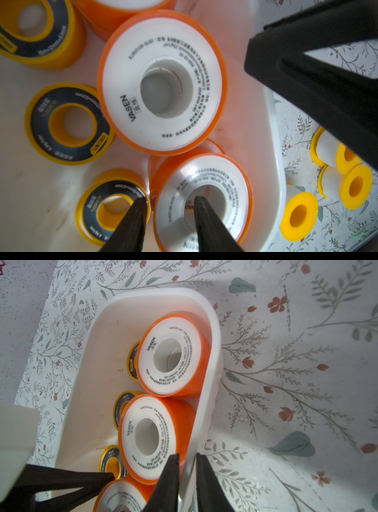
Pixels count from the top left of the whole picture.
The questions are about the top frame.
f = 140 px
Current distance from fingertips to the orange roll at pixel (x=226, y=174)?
1.6 in
